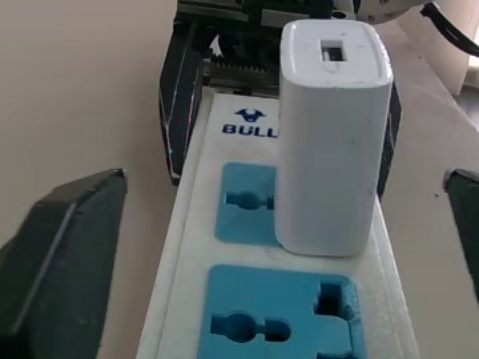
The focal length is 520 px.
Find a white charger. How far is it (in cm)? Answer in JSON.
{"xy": [334, 60], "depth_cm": 12.4}
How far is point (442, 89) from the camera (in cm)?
31.0
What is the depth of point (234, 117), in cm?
18.7
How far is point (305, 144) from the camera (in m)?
0.119
